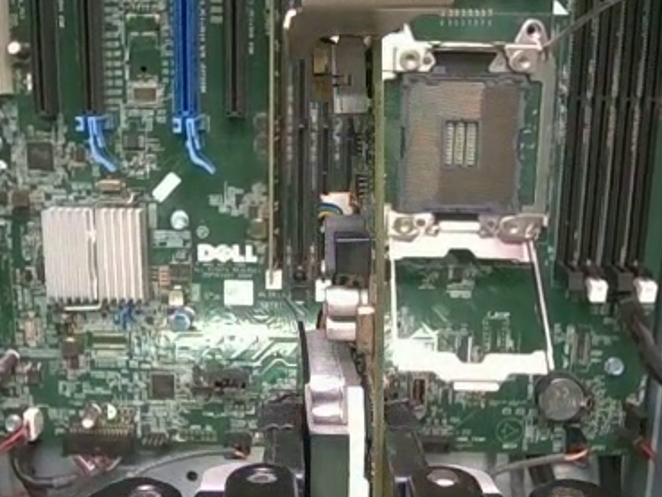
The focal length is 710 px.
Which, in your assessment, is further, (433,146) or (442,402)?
(442,402)

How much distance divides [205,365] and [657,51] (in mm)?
236

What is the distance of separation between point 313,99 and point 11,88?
12.8 centimetres

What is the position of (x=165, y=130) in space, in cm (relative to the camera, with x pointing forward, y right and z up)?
(29.8, -7.1, 5.1)

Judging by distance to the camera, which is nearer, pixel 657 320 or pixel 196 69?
pixel 196 69

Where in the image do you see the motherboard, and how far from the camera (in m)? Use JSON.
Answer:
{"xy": [259, 130], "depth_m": 0.298}

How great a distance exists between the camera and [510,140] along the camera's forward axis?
0.300m

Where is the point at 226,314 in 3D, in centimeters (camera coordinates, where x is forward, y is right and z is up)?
(31.8, -4.7, -3.0)

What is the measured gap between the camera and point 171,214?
1.007 feet

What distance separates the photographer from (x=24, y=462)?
1.090ft

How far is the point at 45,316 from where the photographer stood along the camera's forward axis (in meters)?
0.317

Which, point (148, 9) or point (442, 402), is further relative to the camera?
point (442, 402)

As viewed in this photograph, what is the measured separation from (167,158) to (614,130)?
0.622 feet

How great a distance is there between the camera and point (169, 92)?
0.295 meters

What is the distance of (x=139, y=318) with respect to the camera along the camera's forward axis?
1.041 ft

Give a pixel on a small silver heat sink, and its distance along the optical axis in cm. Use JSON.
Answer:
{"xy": [97, 253], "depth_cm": 30.5}

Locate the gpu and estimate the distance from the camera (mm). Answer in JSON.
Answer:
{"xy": [332, 454], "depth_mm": 127}

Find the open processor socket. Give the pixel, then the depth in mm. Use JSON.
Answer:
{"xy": [461, 140], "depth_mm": 299}

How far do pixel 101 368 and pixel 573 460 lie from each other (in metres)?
0.225

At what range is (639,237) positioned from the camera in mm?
308

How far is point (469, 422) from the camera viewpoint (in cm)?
33.1
